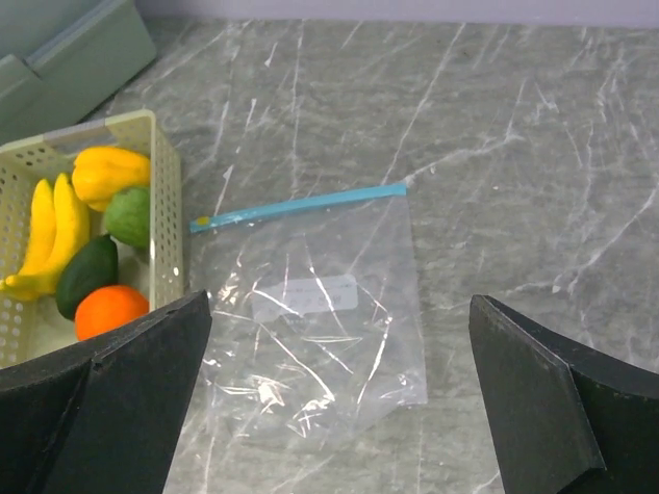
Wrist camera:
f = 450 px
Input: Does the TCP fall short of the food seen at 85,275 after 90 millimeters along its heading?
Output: yep
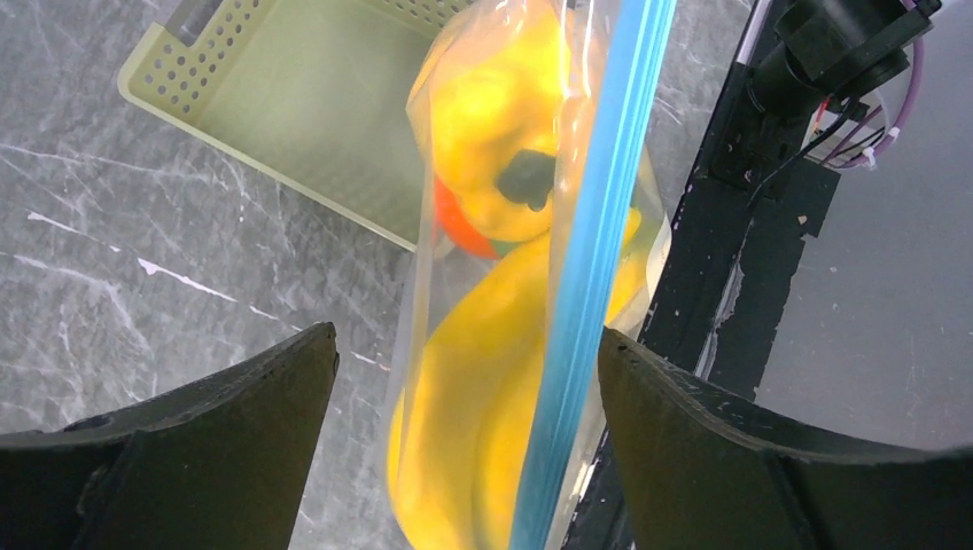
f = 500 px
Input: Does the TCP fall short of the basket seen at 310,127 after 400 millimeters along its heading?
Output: nope
